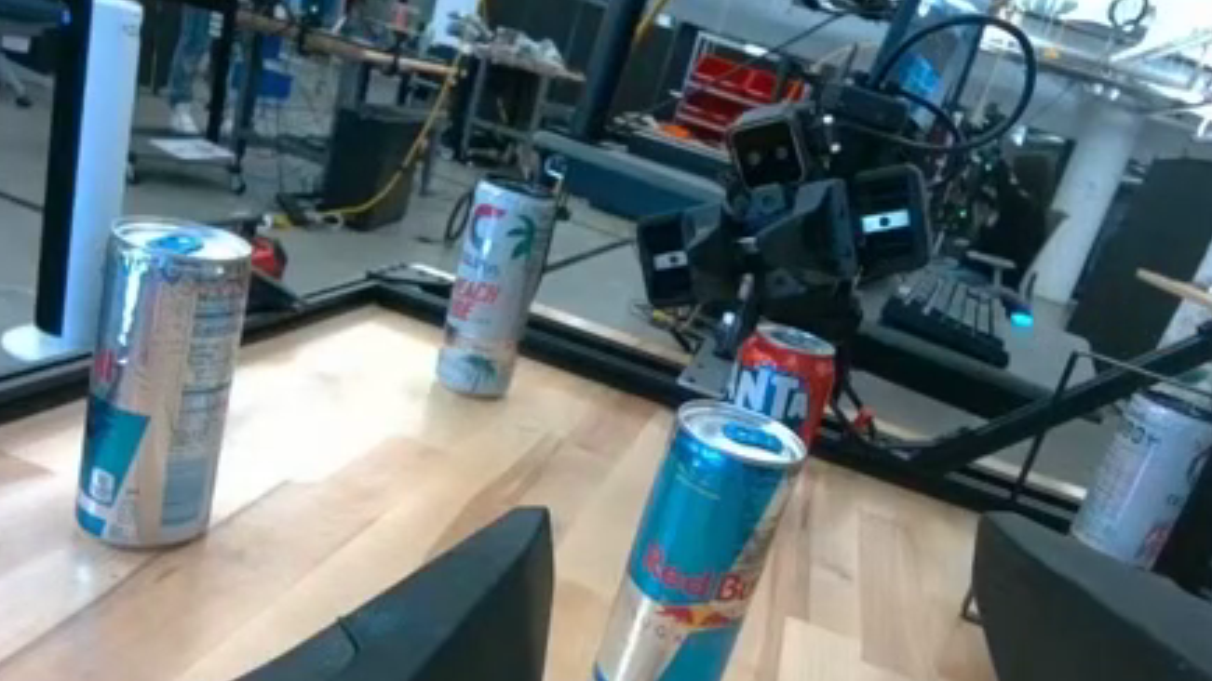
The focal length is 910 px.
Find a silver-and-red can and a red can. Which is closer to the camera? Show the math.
Silver-and-red can: pixel (512, 205), depth ≈ 63.8 cm
Red can: pixel (783, 378), depth ≈ 57.6 cm
Depths: 57.6 < 63.8
Closer to the camera: red can
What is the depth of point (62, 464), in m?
0.423
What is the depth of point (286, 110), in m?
4.392
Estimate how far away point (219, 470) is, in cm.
45.8
